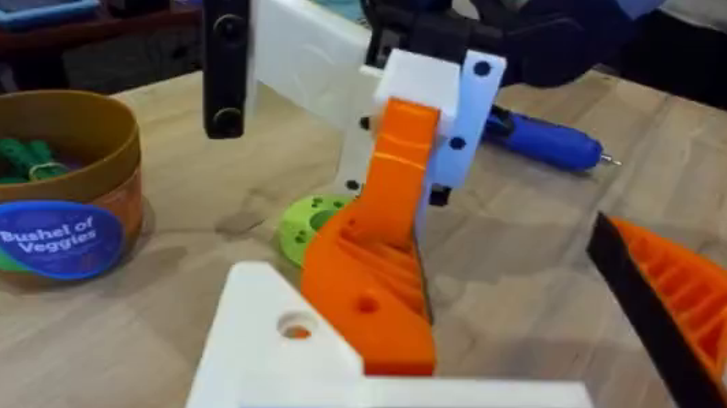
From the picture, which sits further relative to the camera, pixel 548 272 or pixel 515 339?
pixel 548 272

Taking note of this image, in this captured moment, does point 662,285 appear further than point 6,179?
No

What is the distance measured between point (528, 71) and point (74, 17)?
1.098 metres

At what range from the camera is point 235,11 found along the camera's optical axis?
291 millimetres

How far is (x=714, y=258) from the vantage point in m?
0.467

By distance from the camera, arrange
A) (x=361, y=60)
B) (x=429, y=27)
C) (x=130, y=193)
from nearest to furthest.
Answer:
(x=429, y=27) < (x=361, y=60) < (x=130, y=193)

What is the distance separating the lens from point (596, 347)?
0.365 m

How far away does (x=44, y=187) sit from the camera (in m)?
0.291

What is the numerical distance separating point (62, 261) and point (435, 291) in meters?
0.265

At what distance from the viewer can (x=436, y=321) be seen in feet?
1.207

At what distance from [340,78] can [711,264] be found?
0.191 meters

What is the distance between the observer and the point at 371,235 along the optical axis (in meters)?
0.148

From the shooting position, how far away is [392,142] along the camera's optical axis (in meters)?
0.157

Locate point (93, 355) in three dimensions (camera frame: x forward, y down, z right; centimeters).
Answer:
(31.2, 9.5, -16.9)

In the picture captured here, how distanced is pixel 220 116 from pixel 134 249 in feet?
0.455

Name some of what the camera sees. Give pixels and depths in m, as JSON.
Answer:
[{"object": "bucket", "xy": [40, 186], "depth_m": 0.289}]

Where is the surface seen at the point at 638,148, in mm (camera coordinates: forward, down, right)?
(636, -71, 351)

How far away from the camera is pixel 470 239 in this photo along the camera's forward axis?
0.449 meters
